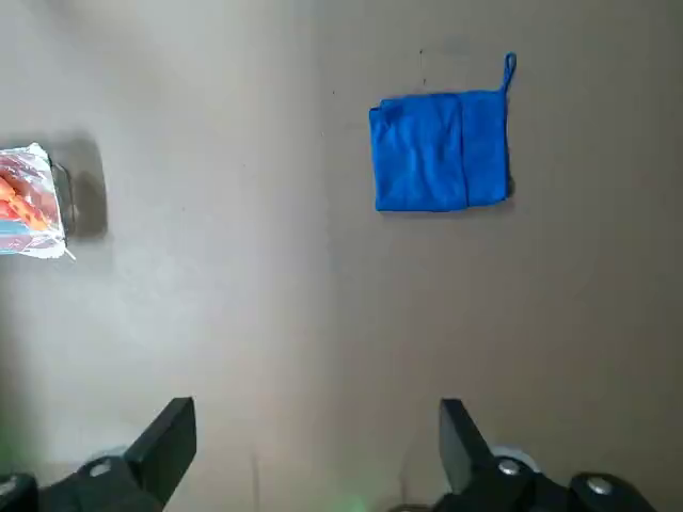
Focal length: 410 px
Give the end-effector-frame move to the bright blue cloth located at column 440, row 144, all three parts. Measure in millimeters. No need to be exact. right 132, then up 156, then forward 395
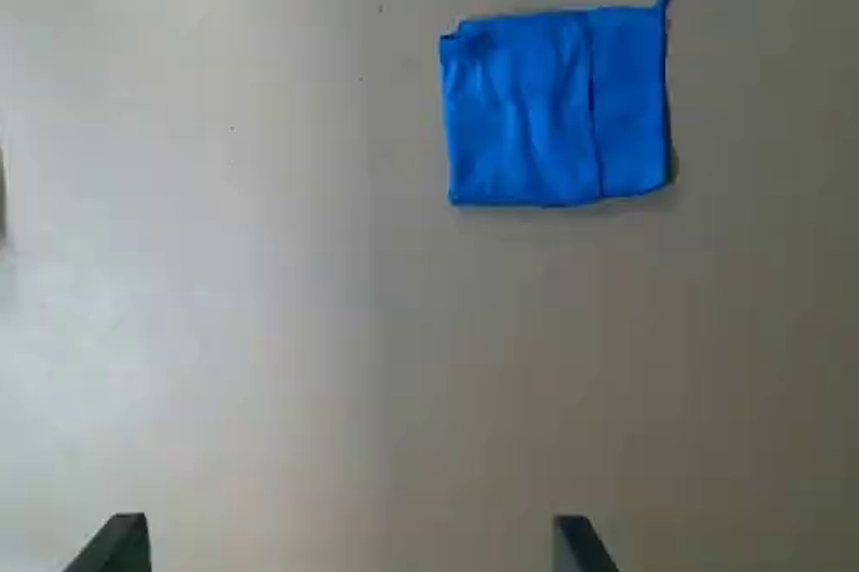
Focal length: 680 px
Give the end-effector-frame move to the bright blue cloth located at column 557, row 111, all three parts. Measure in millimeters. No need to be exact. right 135, then up 144, then forward 396
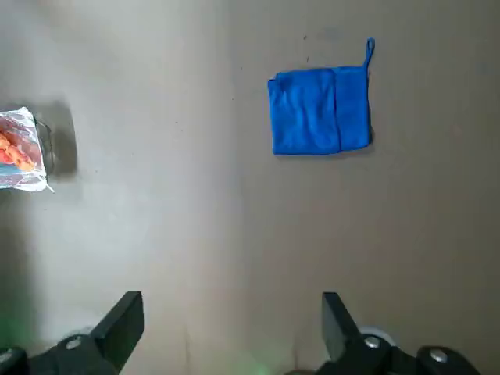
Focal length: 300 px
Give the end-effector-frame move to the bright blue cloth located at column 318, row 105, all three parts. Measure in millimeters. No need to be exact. right 125, then up 156, then forward 396
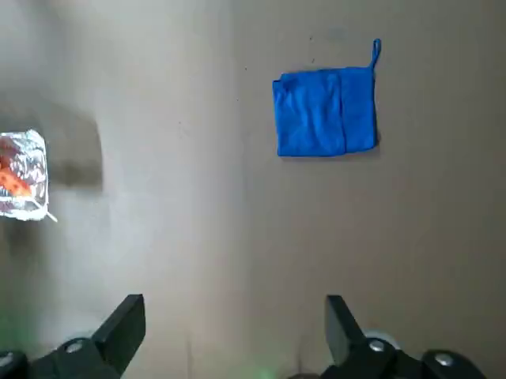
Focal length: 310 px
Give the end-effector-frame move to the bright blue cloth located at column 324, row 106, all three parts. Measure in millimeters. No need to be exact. right 129, then up 156, then forward 395
